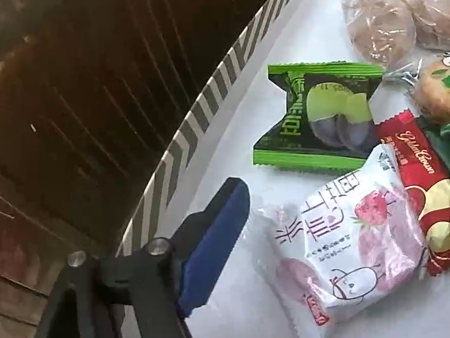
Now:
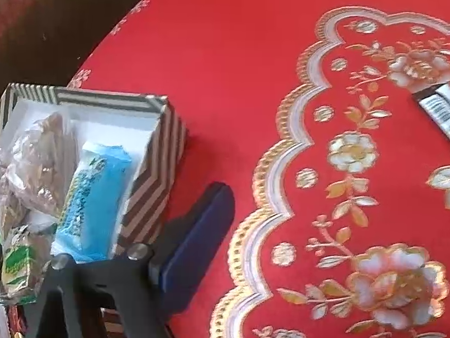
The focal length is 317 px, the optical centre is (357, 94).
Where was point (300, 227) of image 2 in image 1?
out of view
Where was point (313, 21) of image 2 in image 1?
out of view
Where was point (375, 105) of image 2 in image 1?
out of view
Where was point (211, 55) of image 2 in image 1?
out of view
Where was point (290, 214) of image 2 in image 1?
out of view
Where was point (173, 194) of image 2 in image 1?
out of view
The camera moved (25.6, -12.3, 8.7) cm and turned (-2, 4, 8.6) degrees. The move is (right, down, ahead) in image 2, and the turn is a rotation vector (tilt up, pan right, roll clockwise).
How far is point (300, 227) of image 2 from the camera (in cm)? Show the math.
Match in image 1: out of view, so can't triangulate
Depth ≈ 15.3 cm
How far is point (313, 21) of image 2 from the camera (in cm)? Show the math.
Match in image 1: out of view, so can't triangulate
Depth ≈ 25.8 cm
